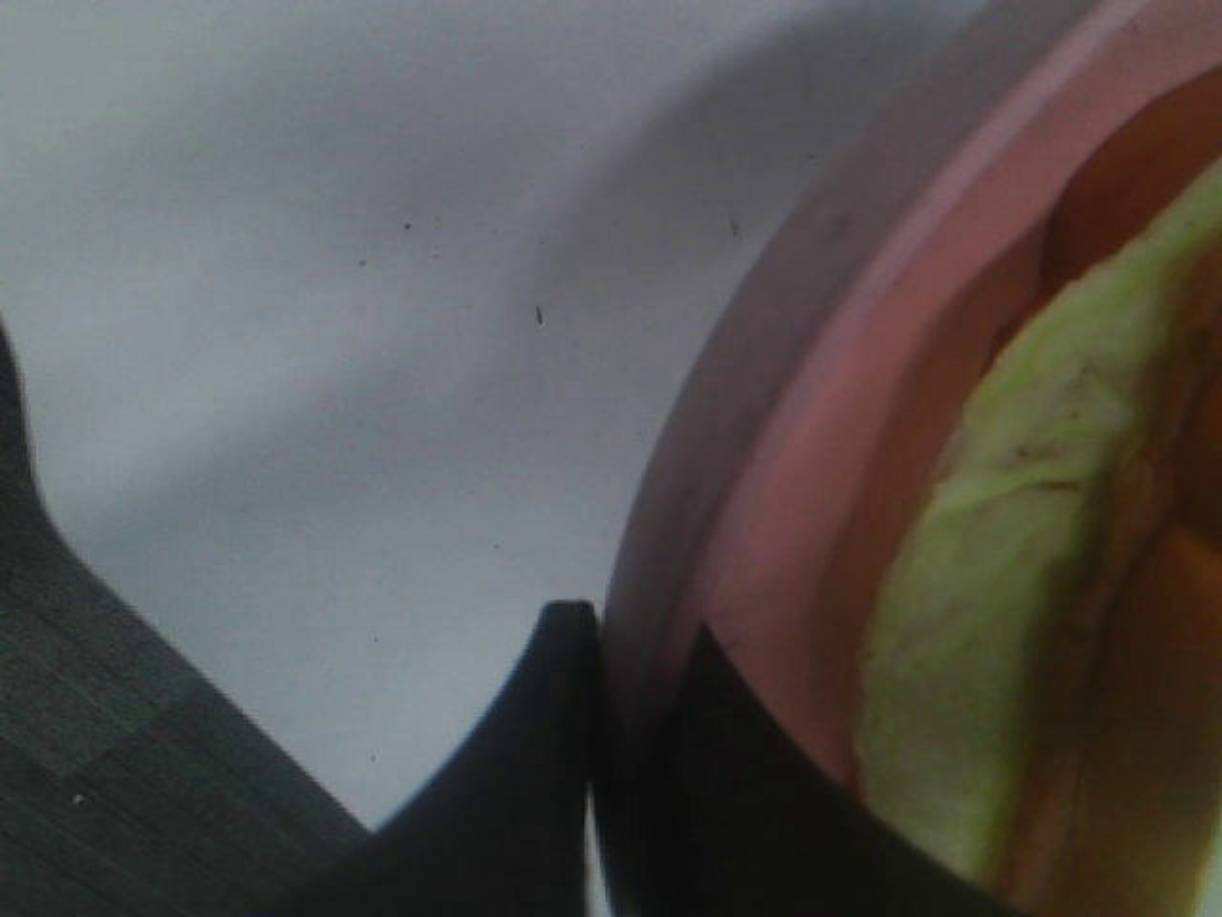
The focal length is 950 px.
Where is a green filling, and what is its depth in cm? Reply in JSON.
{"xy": [999, 549], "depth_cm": 12.0}
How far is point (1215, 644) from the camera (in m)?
0.109
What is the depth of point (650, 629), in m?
0.095
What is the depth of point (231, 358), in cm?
19.8
